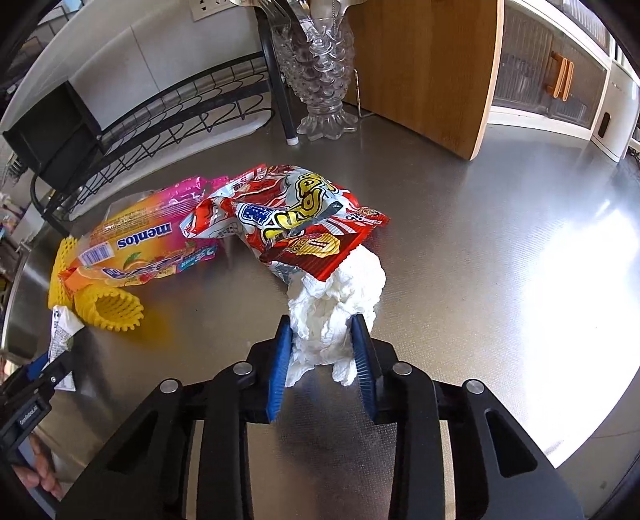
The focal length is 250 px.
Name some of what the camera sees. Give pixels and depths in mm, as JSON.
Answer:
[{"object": "wadded white tissue", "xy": [336, 308], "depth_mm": 106}]

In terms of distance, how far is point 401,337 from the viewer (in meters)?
0.123

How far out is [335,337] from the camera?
4.16 inches

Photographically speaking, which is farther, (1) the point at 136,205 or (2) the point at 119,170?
(2) the point at 119,170

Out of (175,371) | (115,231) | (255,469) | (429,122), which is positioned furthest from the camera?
(429,122)

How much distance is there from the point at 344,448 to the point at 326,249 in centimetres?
10.0

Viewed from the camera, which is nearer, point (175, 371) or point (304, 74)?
point (175, 371)

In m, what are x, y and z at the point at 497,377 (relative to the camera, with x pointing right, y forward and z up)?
(0.099, 0.100, -0.064)

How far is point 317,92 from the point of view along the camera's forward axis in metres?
0.188

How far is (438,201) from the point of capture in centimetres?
16.8

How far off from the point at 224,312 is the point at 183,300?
0.038m

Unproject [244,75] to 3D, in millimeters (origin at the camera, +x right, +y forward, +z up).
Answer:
(-129, 318, 325)

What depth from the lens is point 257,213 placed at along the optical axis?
0.407 ft

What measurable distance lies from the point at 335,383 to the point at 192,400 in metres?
0.074

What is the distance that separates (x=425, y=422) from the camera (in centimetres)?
5.2

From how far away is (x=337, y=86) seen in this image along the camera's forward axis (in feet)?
0.600

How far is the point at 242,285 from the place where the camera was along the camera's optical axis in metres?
0.154

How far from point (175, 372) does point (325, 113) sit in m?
0.256
